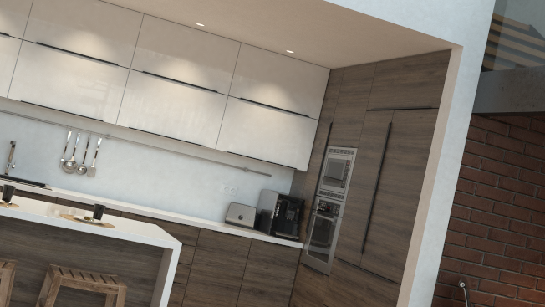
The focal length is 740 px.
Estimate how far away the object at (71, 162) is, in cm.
620.3
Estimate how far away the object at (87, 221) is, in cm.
408.0
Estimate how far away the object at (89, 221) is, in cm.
404.1
